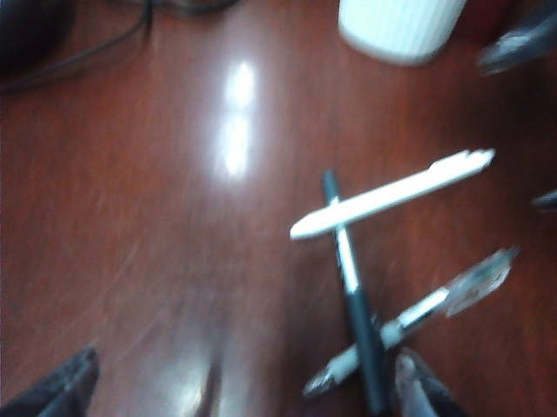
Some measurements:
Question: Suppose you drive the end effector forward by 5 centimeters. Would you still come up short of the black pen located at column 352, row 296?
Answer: Yep.

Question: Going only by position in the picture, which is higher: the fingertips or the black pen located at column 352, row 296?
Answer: In the picture, the black pen located at column 352, row 296 appears higher than the fingertips.

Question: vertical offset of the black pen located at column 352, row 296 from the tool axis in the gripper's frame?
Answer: Move 5.8 centimeters down.

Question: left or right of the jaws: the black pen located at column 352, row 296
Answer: Right, no doubt.

